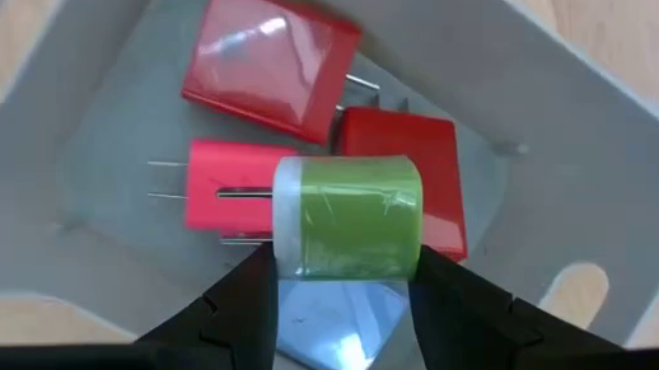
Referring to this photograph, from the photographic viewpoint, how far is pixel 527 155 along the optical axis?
17.7cm

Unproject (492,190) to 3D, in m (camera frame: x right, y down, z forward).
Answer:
(0.076, 0.002, 0.197)

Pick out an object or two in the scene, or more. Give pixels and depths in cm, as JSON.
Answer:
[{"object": "green roll", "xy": [347, 215], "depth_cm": 9.6}]

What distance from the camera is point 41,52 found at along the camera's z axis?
4.82 inches

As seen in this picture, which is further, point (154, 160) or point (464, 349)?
point (154, 160)

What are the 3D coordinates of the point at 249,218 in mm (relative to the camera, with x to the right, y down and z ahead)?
(-28, 11, 140)

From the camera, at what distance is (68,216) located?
0.166 meters

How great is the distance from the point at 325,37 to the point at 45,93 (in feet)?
0.323

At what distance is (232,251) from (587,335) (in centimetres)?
13.9

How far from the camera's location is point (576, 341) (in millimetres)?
61

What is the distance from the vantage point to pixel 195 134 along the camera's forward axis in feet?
0.563

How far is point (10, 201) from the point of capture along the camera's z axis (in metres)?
0.131

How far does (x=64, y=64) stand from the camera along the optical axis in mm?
134

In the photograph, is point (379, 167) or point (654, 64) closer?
point (379, 167)

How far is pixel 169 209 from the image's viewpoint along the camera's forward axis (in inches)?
6.76

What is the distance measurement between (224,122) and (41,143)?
0.225ft

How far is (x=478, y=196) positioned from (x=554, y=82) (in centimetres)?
7.9

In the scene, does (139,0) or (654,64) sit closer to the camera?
(139,0)
